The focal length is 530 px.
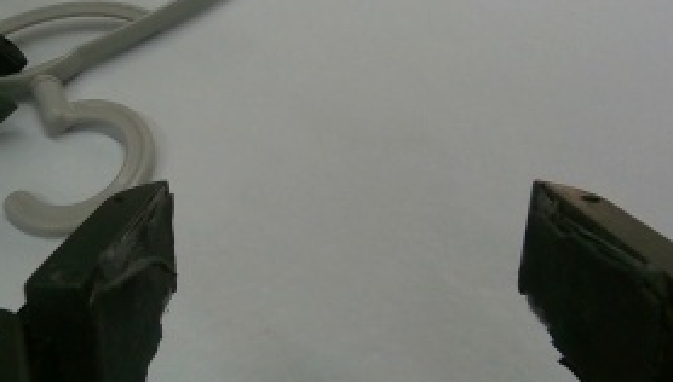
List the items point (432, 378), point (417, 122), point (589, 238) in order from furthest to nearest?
point (417, 122) → point (432, 378) → point (589, 238)

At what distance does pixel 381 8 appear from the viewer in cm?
26.9

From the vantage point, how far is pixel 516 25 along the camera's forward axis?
0.864ft

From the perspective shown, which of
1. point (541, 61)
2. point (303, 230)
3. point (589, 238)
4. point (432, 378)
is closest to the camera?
point (589, 238)

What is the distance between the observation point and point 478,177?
0.214 m

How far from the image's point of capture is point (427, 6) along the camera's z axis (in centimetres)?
27.0

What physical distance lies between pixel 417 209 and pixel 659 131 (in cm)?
11.2

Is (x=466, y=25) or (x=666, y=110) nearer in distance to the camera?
(x=666, y=110)

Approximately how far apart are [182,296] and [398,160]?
0.099 meters

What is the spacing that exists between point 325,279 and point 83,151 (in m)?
0.118

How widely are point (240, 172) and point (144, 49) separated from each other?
0.092 metres

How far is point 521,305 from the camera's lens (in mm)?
185

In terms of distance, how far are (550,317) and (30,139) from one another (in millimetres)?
218

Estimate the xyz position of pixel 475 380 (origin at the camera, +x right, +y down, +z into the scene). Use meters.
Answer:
(0.044, 0.060, 0.171)

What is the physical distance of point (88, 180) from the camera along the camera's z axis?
209mm

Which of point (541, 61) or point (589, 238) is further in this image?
point (541, 61)

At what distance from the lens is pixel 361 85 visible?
9.43 inches

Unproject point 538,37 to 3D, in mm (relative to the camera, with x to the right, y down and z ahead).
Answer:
(97, -74, 258)

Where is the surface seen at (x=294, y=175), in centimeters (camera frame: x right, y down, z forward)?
(-1.7, -0.6, 21.2)

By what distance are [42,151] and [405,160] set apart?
0.154 m

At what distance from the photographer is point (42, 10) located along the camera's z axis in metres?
0.261

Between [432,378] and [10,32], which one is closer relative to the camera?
[432,378]

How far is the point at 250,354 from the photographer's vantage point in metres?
0.173
